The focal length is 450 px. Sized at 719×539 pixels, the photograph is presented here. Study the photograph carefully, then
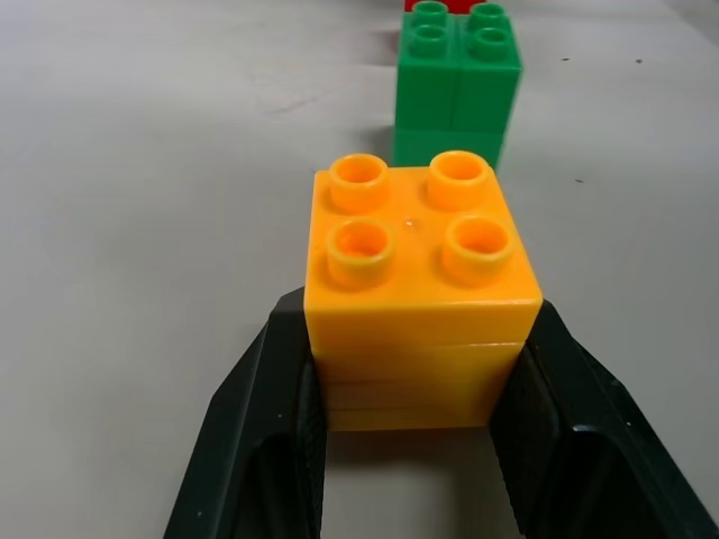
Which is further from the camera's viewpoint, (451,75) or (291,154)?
(291,154)

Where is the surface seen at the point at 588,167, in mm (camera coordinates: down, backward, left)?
(-32, -138, -71)

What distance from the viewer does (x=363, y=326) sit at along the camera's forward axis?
6.4cm

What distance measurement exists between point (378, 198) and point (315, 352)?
0.090 ft

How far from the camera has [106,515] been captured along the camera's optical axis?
7.8 centimetres

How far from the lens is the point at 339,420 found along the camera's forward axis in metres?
0.082

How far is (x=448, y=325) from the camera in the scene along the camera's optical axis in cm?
6.4

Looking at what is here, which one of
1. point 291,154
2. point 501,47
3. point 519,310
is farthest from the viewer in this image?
point 291,154

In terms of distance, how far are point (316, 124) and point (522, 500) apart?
13.1 cm

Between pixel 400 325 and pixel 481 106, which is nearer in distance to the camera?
pixel 400 325

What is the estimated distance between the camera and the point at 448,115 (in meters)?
0.119

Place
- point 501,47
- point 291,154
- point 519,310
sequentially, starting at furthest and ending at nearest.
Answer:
point 291,154
point 501,47
point 519,310

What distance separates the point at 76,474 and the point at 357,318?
0.066 m

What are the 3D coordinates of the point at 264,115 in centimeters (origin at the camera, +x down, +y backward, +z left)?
(-5.6, -16.2, 3.5)

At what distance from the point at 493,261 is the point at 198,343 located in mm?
69

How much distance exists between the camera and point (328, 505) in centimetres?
7.5

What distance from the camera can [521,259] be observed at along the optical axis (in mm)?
67

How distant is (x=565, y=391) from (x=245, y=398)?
0.045 m

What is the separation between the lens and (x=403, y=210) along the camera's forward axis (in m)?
0.076

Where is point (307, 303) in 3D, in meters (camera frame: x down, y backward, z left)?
(0.005, -0.063, 0.008)

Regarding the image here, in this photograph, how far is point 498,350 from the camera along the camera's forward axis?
68 mm

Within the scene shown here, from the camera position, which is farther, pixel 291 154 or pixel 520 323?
pixel 291 154
